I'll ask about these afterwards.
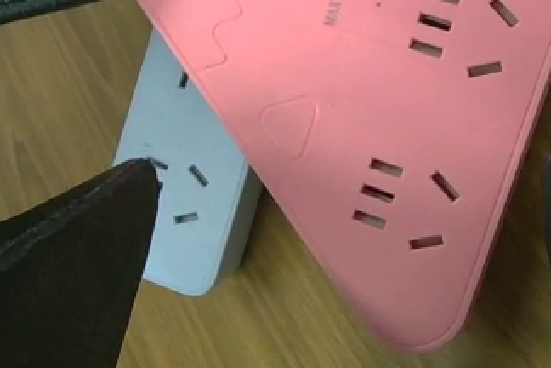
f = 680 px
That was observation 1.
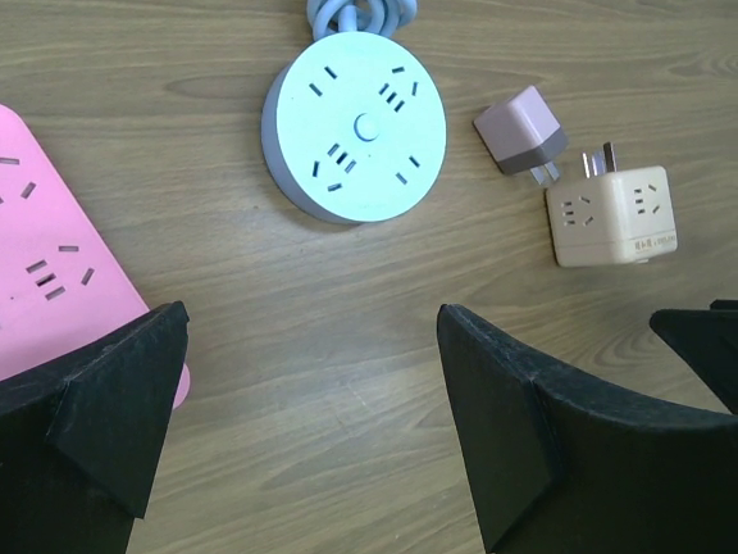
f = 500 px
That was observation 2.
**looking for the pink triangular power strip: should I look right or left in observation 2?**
Left.

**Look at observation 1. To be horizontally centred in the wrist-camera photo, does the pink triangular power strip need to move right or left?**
Left.

